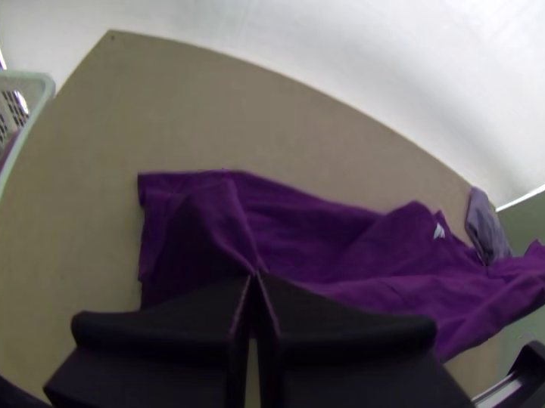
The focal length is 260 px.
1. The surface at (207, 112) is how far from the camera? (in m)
~0.348 metres.
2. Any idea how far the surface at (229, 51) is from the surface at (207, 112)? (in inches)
~6.9 inches.
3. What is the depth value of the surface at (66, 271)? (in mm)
~214 millimetres.
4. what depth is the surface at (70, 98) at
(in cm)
~27.2 centimetres.
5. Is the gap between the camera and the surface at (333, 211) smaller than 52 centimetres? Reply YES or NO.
YES.
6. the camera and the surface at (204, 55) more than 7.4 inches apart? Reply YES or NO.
YES.
